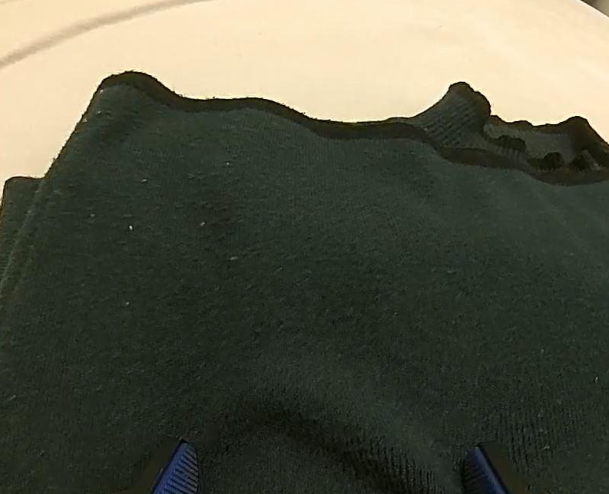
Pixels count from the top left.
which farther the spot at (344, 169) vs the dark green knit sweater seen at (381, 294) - The spot at (344, 169)
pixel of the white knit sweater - No white knit sweater visible
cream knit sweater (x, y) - Not visible
